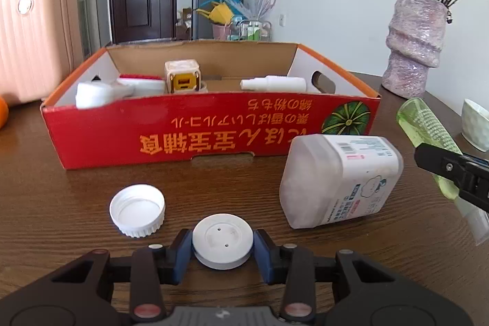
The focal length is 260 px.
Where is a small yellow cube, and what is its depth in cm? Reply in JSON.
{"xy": [182, 77], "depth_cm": 28.2}
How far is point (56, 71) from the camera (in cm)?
32.4
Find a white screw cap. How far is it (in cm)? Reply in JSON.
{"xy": [137, 205], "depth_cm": 17.8}
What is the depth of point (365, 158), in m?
0.15
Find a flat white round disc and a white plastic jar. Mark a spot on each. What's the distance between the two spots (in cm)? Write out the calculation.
Flat white round disc: pixel (222, 238), depth ≈ 15.2 cm
White plastic jar: pixel (341, 179), depth ≈ 14.6 cm
Offset in the image plane ≈ 8.0 cm
Depth offset = 15.2 − 14.6 = 0.6 cm
Straight-line distance = √(offset in the image plane² + depth offset²) = √(8.0² + 0.6²) = 8.0 cm
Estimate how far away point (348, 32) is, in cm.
89.9
